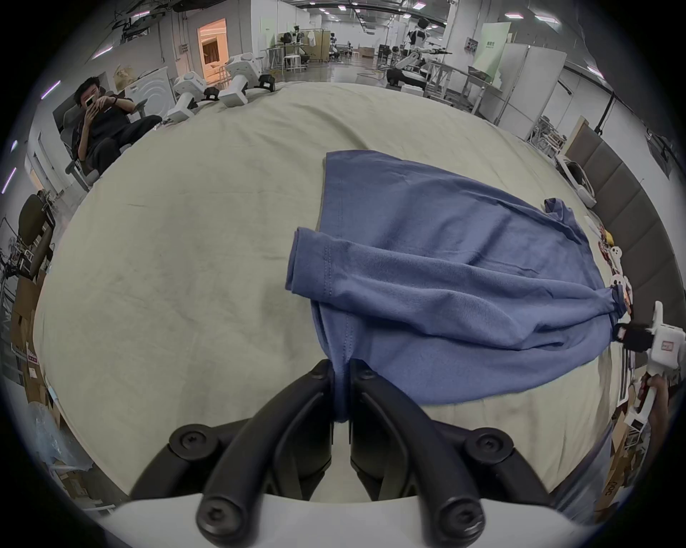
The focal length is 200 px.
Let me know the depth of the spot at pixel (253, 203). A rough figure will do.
About 20 cm.
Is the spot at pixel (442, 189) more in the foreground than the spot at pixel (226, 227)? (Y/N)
N.
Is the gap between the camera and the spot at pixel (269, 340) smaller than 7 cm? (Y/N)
N.
